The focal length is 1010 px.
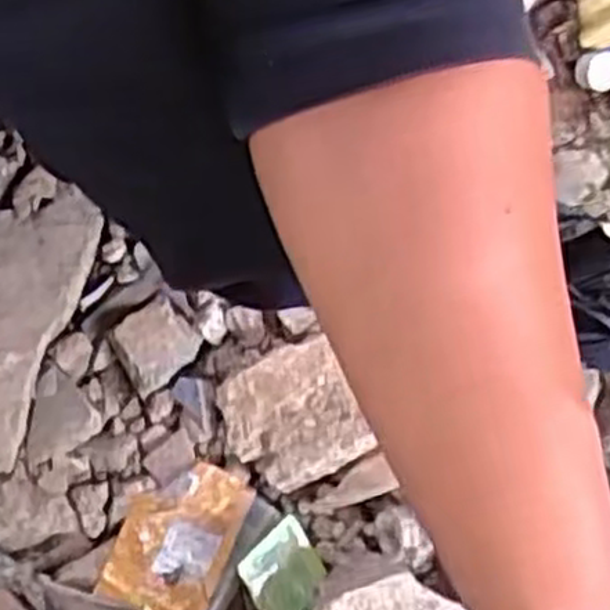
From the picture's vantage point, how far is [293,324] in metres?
0.696

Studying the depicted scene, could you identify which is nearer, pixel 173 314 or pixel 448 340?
pixel 448 340

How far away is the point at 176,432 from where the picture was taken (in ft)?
2.217

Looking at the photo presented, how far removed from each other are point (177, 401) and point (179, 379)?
15 mm

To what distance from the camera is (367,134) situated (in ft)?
0.936

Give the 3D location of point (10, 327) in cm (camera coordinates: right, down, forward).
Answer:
(-19.7, 1.5, 66.7)

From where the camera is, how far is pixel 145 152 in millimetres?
412

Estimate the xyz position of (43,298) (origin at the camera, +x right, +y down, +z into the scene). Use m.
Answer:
(-0.176, -0.005, 0.675)

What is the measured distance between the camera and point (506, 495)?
270mm

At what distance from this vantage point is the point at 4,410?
64.9cm

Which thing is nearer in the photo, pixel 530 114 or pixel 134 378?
pixel 530 114

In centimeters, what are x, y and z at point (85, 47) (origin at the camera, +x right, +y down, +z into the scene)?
(-8.9, -10.4, 40.3)

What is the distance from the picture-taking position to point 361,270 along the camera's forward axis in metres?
0.291

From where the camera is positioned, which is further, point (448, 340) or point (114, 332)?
point (114, 332)

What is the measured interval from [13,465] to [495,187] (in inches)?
18.32

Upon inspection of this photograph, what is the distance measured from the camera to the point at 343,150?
289 mm

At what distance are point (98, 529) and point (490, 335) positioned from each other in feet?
1.462

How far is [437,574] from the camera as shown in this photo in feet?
2.139

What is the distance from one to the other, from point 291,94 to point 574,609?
168 mm

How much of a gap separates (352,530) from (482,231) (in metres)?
0.426

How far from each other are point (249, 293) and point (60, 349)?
31.7 cm
